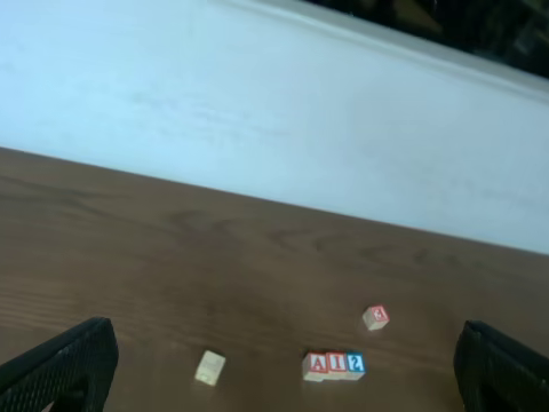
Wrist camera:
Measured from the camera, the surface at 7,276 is 0.551 metres away.
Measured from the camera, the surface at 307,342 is 0.604 metres away.
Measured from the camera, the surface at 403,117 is 0.718 metres away.
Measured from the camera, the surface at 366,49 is 0.636 metres away.
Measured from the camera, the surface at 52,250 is 0.599 metres away.
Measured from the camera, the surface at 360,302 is 0.688 metres away.
